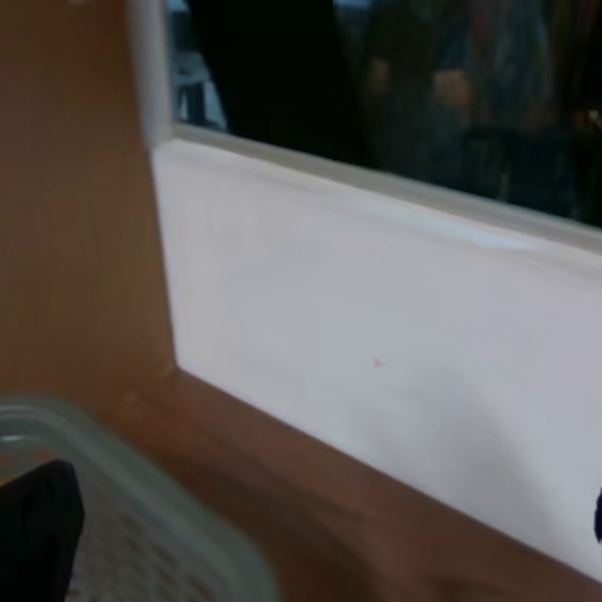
Before approaching the basket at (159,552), how far must I move horizontally and vertically to be lined up?
left: 11.4 centimeters and down: 22.8 centimeters
Along the approach axis only, how far from the fingertips to the basket?
17.2 centimeters
